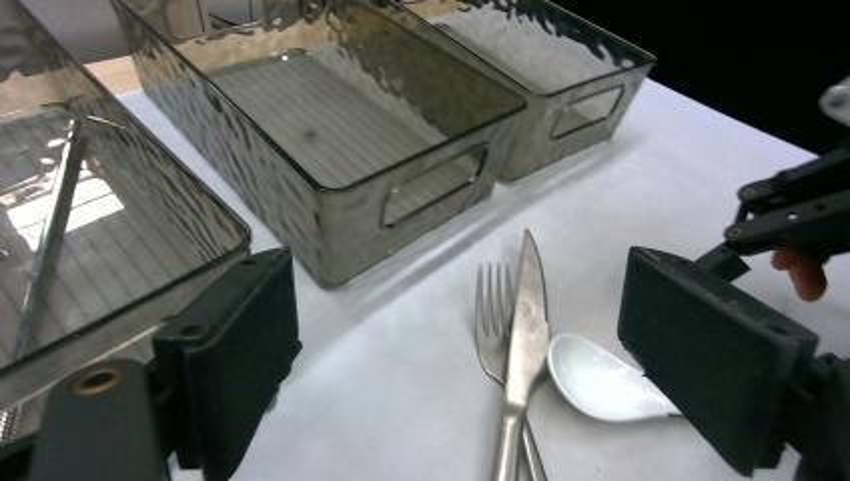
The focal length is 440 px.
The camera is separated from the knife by 23.7cm.
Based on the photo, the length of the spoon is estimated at 6.3cm.
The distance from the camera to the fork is 25.3cm.
